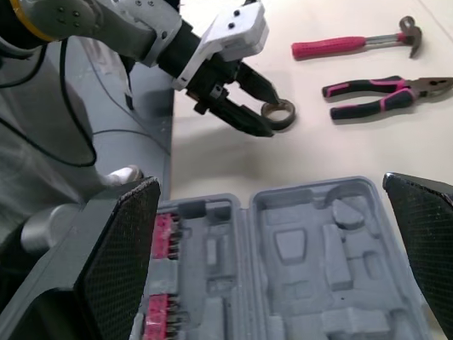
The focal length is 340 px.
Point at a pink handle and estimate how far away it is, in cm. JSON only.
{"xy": [301, 50], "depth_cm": 46.6}
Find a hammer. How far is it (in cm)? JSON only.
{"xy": [409, 36], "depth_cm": 44.8}
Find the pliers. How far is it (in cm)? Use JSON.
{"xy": [404, 91], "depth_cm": 38.2}
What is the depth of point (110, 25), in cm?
29.4
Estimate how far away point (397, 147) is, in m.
0.357
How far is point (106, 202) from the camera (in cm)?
7.3
